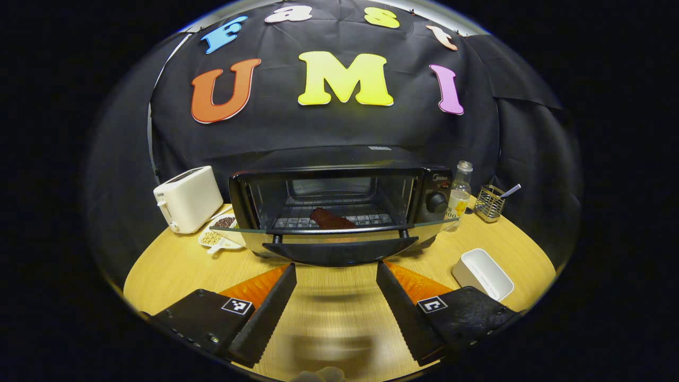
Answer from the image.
What's the range from the camera to the oven located at (339, 204)?
38.3 cm

What's the camera depth reading for the surface at (348, 269)?
26.2 cm

Work out which of the surface at (283, 224) and the surface at (330, 304) is closer to the camera.
the surface at (330, 304)

is the surface at (436, 158) further away than 40 cm from cam
True or false?
true

Work out how far the surface at (383, 131) is from the camera's viewpoint.
53.4 cm

Given the surface at (234, 141) and the surface at (432, 216), return the one closer to the camera.
the surface at (432, 216)

What is the Euclidean distance between the oven located at (339, 204) and the surface at (234, 141)?
44.3 cm

